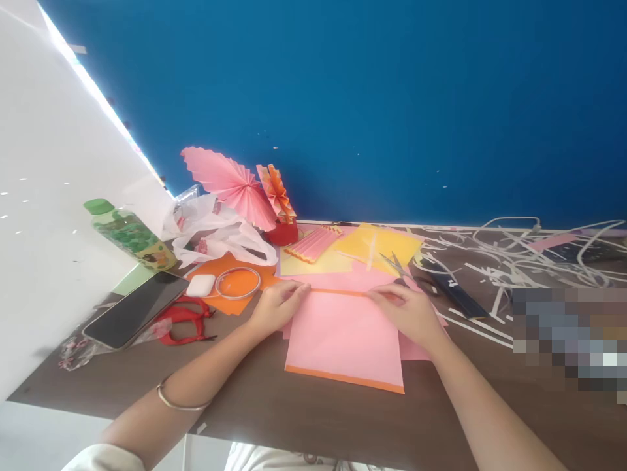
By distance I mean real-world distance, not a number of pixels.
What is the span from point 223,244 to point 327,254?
22.0cm

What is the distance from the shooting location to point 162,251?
38.1 cm

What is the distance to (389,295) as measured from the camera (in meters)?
0.329

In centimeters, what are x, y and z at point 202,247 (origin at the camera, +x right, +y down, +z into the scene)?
(-22.9, 3.4, 40.6)

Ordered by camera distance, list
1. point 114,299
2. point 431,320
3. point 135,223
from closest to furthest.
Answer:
point 431,320 → point 135,223 → point 114,299

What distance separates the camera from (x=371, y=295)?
0.317 metres

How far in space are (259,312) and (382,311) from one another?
174mm

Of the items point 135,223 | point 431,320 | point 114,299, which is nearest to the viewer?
point 431,320

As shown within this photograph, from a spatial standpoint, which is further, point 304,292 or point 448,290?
point 448,290

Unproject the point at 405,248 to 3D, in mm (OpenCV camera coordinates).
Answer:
(202, 40, 487)

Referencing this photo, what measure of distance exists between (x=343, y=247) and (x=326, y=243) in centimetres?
4.0

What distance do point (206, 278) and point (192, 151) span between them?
0.294m

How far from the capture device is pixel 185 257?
0.345 m

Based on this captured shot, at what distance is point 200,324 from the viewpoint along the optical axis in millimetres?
321

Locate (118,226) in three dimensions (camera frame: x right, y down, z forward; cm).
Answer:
(-31.0, -1.9, 30.2)

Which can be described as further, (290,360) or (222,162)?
(222,162)

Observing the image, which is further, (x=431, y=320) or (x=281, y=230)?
(x=281, y=230)

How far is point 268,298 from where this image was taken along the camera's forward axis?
0.957ft

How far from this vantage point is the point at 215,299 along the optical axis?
1.179ft

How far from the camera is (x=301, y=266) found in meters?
0.434

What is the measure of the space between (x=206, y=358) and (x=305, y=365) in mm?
135

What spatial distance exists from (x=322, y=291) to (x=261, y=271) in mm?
156

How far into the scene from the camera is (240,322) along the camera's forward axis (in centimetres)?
33.9
